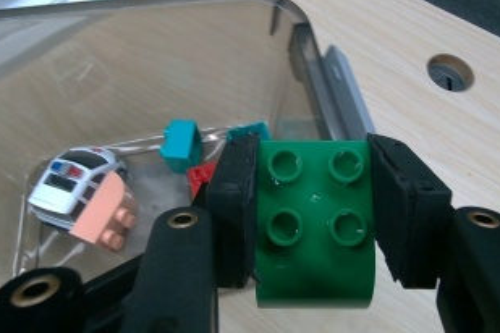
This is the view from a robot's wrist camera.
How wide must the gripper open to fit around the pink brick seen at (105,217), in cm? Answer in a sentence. Side to side, the width of the pink brick seen at (105,217) is about 3.2 cm.
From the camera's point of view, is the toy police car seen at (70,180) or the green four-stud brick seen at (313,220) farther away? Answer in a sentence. Depth comparison of the green four-stud brick seen at (313,220) and the toy police car seen at (70,180): the farther is the toy police car.
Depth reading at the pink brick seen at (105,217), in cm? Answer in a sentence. The distance between the lens and the pink brick seen at (105,217) is 23.3 cm.
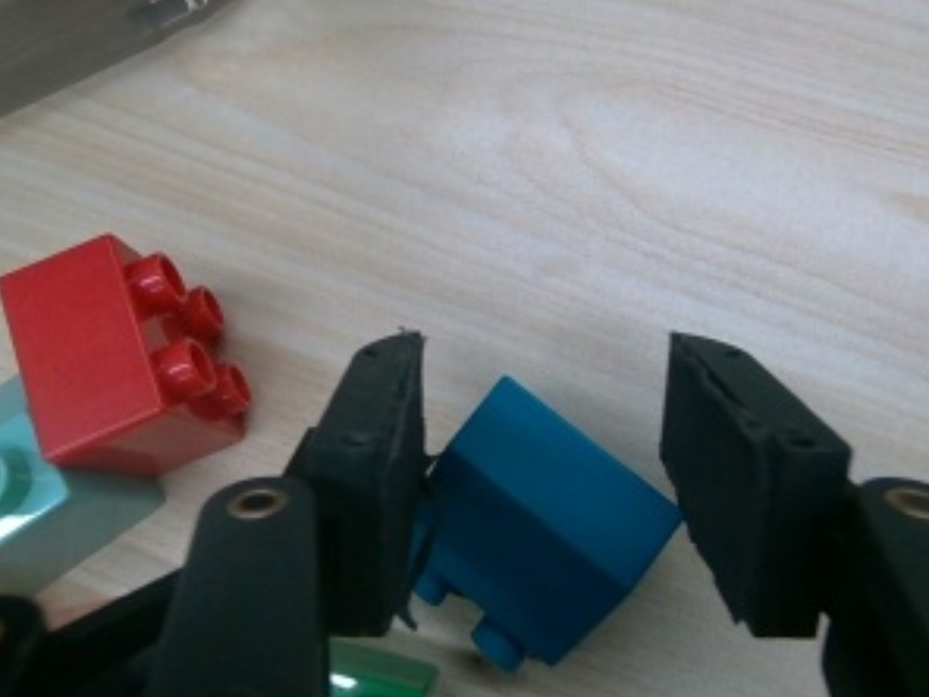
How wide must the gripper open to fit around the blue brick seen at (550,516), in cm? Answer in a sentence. Side to side, the width of the blue brick seen at (550,516) is about 2.9 cm.
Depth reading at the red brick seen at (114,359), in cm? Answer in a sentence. The distance between the lens and the red brick seen at (114,359) is 10.2 cm.
